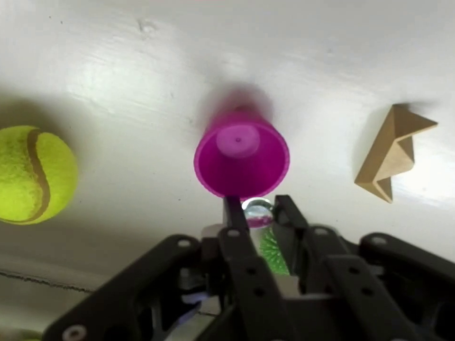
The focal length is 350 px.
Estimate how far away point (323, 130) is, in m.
0.24
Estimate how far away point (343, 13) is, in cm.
19.6
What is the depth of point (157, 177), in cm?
26.6
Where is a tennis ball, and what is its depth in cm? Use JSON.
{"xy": [22, 162], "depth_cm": 20.4}
